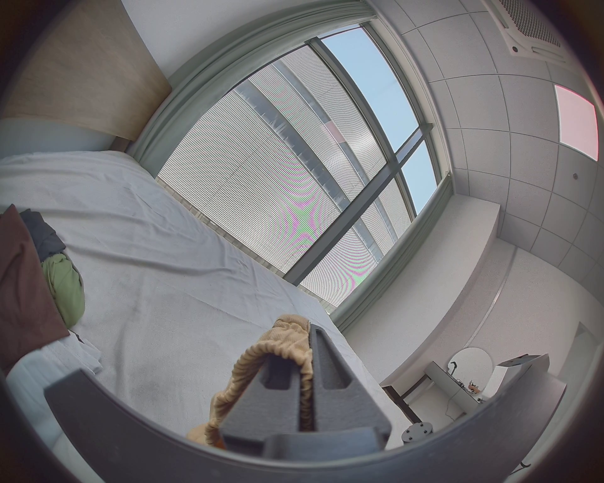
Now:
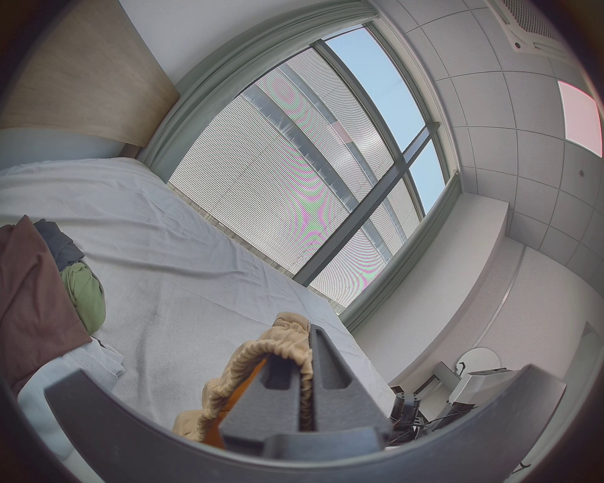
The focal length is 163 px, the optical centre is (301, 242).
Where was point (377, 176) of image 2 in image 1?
[369, 177]
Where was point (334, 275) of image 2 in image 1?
[325, 275]
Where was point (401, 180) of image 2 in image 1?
[393, 180]
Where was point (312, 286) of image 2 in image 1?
[303, 285]
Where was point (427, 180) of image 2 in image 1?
[419, 181]
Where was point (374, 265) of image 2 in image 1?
[365, 265]
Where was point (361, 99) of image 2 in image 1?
[355, 99]
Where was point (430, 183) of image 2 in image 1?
[422, 184]
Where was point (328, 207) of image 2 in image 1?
[321, 206]
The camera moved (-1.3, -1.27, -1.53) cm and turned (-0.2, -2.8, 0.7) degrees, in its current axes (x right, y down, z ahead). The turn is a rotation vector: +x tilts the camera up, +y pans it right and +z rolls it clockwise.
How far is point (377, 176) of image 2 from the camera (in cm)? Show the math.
Match in image 1: (369, 177)
Lens distortion: too large to triangulate
Estimated depth ≈ 150.7 cm
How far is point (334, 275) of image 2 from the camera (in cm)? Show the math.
Match in image 1: (325, 275)
Lens distortion: small
Corrected for the turn = (325, 275) rotated by (0.2, 2.8, -0.7) degrees = (334, 274)
Parallax in y = 274 - 275 = -1 px, too small to triangulate
Estimated depth ≈ 159.8 cm
